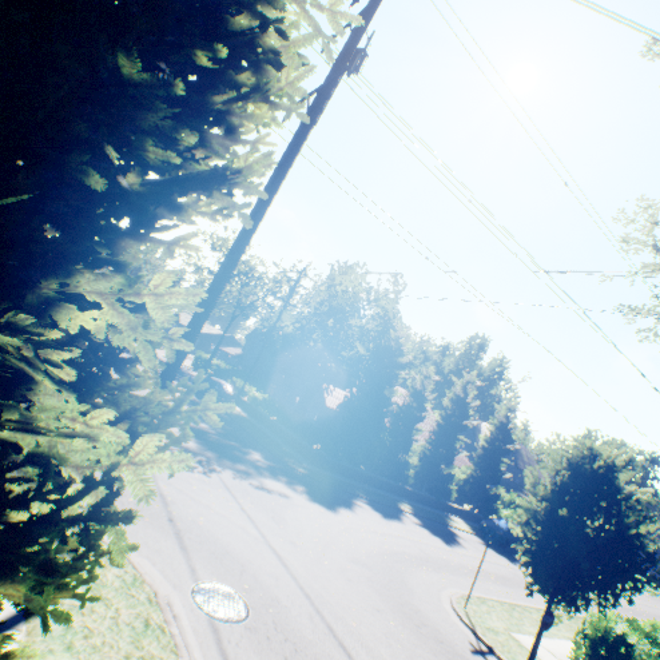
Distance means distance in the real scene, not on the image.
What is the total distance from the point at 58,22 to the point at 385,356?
27452 millimetres

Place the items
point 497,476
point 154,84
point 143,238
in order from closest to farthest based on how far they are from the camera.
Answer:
point 154,84 < point 143,238 < point 497,476

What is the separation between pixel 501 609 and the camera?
14894 millimetres

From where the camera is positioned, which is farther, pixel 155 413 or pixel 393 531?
pixel 393 531

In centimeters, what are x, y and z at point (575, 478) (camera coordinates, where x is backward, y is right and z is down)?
(-1139, 672, 406)

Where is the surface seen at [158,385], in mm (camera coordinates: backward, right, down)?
(-3883, -1494, 485)

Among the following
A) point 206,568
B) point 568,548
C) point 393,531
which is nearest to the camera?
point 206,568

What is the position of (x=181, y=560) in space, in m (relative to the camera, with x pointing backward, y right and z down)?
(-8.86, -2.92, 4.58)

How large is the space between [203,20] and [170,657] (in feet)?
24.8

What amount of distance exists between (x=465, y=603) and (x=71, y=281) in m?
14.8

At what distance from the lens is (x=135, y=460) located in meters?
2.78

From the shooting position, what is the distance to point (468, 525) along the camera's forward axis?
3079 centimetres

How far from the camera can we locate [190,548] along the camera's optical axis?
9.50 meters

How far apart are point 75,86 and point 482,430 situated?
7342 centimetres

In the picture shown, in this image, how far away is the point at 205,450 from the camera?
1800 cm

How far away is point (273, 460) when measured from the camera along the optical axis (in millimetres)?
22365

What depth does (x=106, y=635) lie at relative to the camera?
19.7 ft

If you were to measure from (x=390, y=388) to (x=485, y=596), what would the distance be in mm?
15247

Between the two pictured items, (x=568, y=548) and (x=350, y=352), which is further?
(x=350, y=352)

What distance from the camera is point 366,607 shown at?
10.5 meters

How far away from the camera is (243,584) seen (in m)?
9.03

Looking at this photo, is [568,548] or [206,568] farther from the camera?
[568,548]

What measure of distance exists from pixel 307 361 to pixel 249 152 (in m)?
26.8
